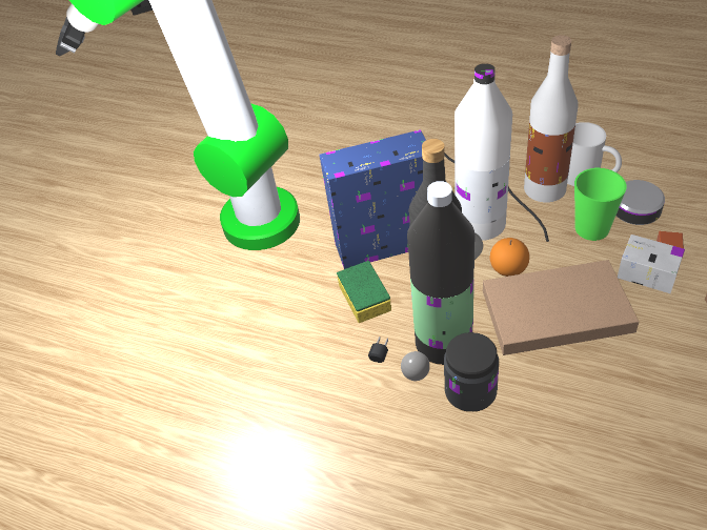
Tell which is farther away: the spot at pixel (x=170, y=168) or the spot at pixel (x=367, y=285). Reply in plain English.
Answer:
The spot at pixel (x=170, y=168) is more distant.
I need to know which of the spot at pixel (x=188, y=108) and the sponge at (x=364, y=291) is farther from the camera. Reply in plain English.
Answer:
It would be the spot at pixel (x=188, y=108).
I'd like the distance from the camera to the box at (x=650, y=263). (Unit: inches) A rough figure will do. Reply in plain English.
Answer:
45 inches.
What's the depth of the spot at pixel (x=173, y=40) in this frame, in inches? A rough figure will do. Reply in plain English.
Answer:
The camera is 42 inches from the spot at pixel (x=173, y=40).
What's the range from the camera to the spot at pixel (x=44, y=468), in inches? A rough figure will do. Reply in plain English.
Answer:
That's 42 inches.
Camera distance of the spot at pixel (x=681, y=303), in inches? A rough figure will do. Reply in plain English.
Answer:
The spot at pixel (x=681, y=303) sits about 45 inches away.
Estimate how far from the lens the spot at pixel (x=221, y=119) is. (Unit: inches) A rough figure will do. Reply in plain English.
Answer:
About 45 inches.
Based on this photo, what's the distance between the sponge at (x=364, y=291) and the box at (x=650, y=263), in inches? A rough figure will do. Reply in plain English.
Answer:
About 18 inches, straight-line.
